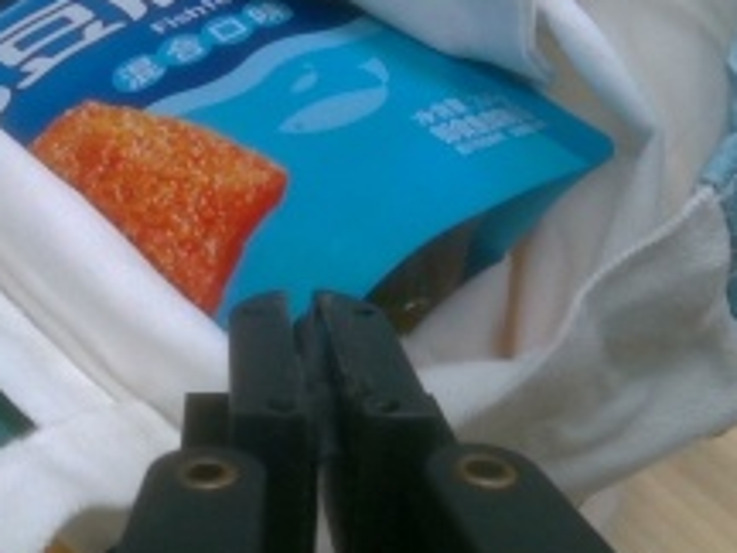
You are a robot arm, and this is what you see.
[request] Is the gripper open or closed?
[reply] The gripper is closed, or very nearly so.
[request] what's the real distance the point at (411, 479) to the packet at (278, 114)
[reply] ~13.1 cm.
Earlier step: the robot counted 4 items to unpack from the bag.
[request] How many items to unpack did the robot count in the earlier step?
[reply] The robot counted 4 items to unpack.
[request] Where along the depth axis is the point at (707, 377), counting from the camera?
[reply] ~14.7 cm.
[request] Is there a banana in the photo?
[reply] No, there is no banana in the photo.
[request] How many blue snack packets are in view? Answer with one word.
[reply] One
